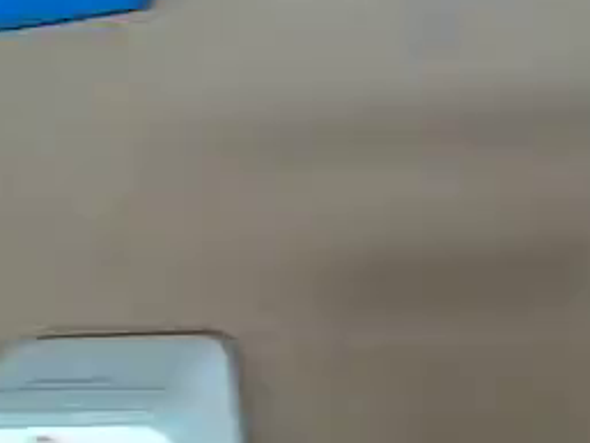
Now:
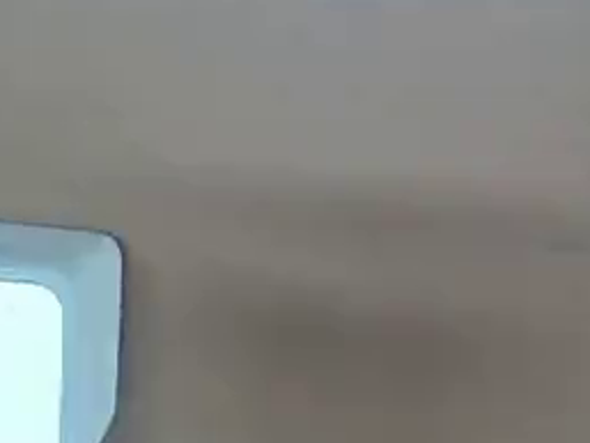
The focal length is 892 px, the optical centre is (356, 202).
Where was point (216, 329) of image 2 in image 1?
[341, 417]
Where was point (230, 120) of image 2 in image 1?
[321, 195]
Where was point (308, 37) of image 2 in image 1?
[393, 92]
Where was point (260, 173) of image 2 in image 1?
[362, 247]
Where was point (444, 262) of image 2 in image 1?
[581, 315]
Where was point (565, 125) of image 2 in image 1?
out of view
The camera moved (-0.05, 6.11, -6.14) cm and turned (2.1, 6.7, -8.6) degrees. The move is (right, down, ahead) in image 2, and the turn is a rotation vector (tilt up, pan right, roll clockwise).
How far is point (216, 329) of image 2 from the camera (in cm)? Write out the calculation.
In image 1: (341, 417)
Lens distortion: small
Corrected for the turn = (341, 417) rotated by (-2.1, -6.7, 8.6) degrees = (200, 442)
Shift in y = 442 - 329 = 113 px
Pixels from centre = 442 - 202 = 240 px
Depth = (focal length · move down - pixels from centre · move ahead) / shift = (892 · 6.11 - 240 · (-6.14)) / 113 = (5450.12 - (-1473.6)) / 113 = 6923.72 / 113 = 61.3 cm
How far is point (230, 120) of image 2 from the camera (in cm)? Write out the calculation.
In image 1: (321, 195)
Lens distortion: small
Corrected for the turn = (321, 195) rotated by (-2.1, -6.7, 8.6) degrees = (215, 215)
Shift in y = 215 - 120 = 95 px
Pixels from centre = 215 - 202 = 13 px
Depth = (focal length · move down - pixels from centre · move ahead) / shift = (892 · 6.11 - 13 · (-6.14)) / 95 = (5450.12 - (-79.82)) / 95 = 5529.94 / 95 = 58.2 cm
